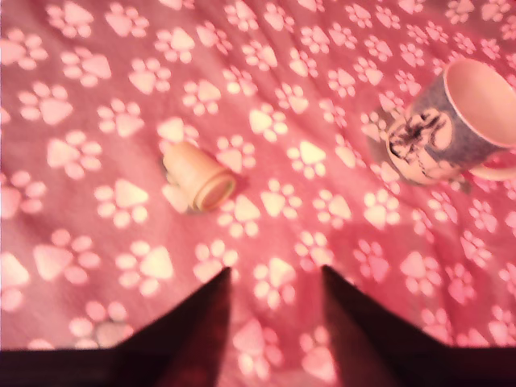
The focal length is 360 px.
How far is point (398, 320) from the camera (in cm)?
8.8
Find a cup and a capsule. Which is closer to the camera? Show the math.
Cup: pixel (453, 121), depth ≈ 26.9 cm
Capsule: pixel (195, 176), depth ≈ 23.0 cm
Comparison: 23.0 < 26.9
Answer: capsule
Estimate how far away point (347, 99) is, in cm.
34.5
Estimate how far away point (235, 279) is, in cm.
24.1
